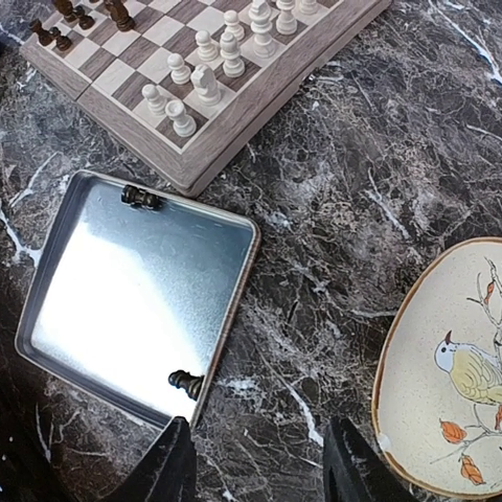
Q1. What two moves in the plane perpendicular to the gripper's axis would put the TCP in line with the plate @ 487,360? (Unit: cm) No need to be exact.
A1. Right 17cm, then down 8cm

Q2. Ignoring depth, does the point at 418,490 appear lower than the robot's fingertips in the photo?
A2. Yes

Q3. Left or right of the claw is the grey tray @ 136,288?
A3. Left

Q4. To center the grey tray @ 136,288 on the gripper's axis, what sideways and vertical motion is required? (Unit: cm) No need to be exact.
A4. Left 9cm, then down 5cm

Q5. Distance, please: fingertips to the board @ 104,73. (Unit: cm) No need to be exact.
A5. About 31cm

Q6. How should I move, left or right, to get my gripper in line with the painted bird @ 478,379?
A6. Right

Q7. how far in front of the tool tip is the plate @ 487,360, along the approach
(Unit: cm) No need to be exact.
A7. About 10cm

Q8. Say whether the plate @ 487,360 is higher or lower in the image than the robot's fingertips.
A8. Higher

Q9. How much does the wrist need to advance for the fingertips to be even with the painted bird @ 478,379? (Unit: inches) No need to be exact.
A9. About 4in

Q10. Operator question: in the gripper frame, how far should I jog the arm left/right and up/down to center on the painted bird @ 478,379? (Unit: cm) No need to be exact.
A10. Right 16cm, then down 9cm

